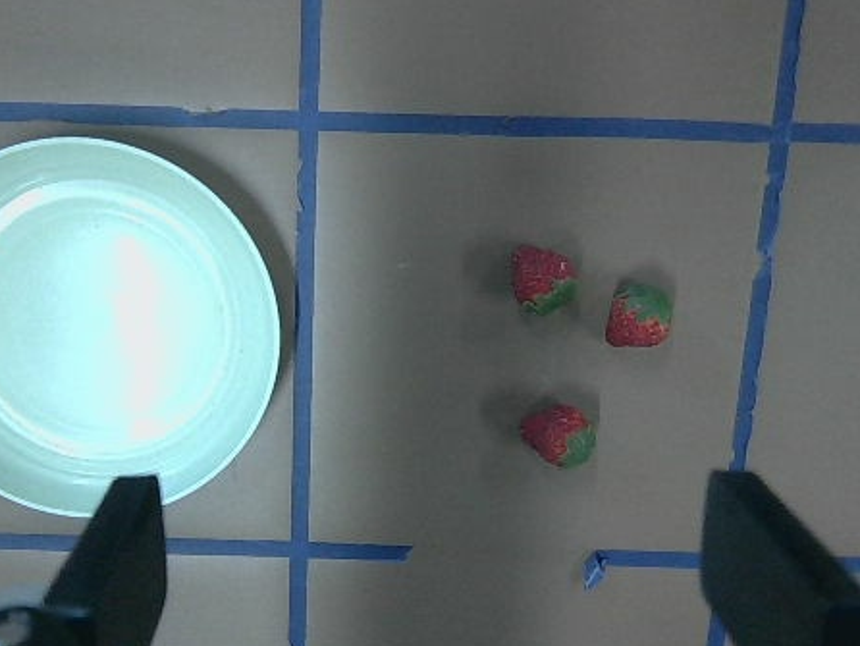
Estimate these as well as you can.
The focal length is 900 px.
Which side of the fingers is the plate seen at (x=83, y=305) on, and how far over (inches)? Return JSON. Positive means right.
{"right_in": -6.6}
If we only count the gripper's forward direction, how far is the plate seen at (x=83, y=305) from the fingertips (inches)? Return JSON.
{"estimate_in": 12.1}
